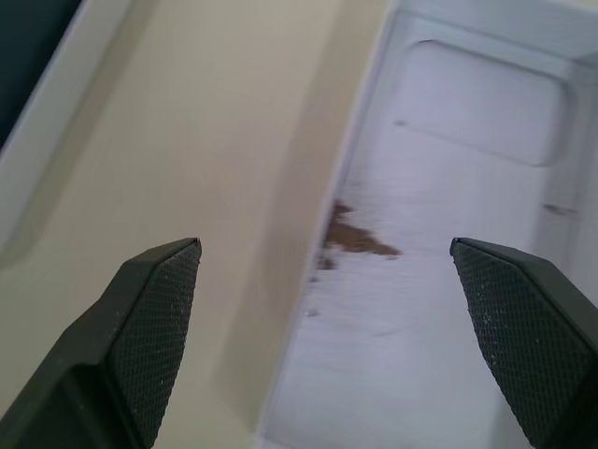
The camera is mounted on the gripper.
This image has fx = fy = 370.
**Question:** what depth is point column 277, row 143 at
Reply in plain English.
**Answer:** Point column 277, row 143 sits about 16.5 centimetres away.

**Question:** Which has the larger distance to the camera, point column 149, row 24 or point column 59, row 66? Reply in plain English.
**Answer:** Point column 149, row 24 is the farther one.

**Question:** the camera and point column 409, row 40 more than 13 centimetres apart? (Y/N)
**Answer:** Y

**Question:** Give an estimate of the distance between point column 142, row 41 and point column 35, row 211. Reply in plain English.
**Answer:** Best guess: 9.1 centimetres.

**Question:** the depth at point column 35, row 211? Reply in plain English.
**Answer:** Close to 15.5 centimetres.

